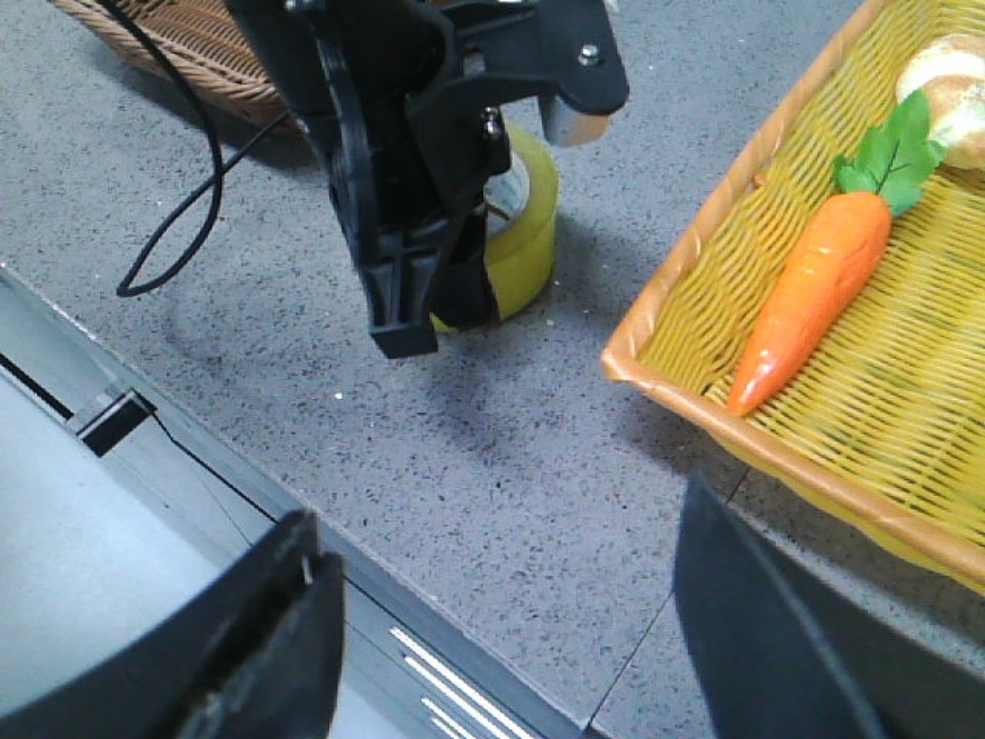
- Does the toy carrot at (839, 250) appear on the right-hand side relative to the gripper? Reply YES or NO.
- YES
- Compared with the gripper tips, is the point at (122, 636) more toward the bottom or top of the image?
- bottom
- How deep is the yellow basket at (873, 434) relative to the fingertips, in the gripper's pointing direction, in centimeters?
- ~21.1 centimeters
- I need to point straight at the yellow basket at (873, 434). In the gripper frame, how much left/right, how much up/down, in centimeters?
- 16.8 centimeters right, 8.4 centimeters down
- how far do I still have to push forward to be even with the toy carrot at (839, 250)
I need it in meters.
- ~0.258 meters
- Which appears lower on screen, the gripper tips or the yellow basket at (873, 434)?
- the gripper tips
